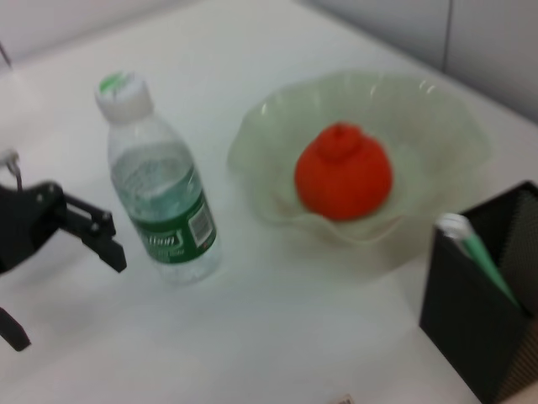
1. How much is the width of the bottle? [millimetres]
Probably around 58 mm.
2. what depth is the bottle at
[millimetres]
Around 346 mm.
